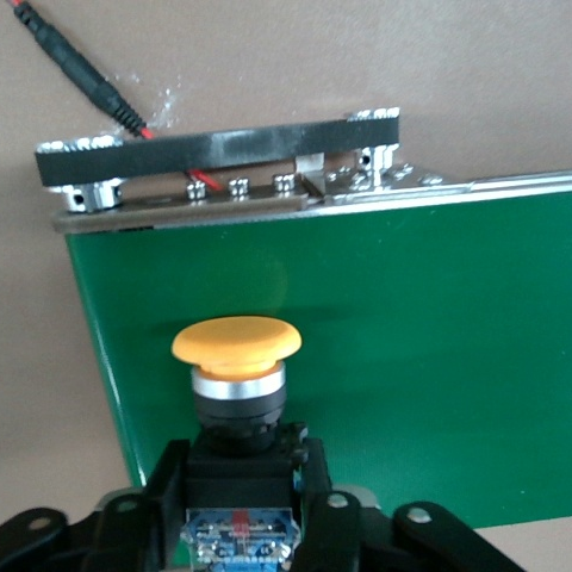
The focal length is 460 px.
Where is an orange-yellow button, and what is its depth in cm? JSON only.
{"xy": [237, 348], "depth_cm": 13.1}
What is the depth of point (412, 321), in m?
0.161
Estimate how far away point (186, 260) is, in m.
0.147
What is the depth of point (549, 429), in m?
0.183
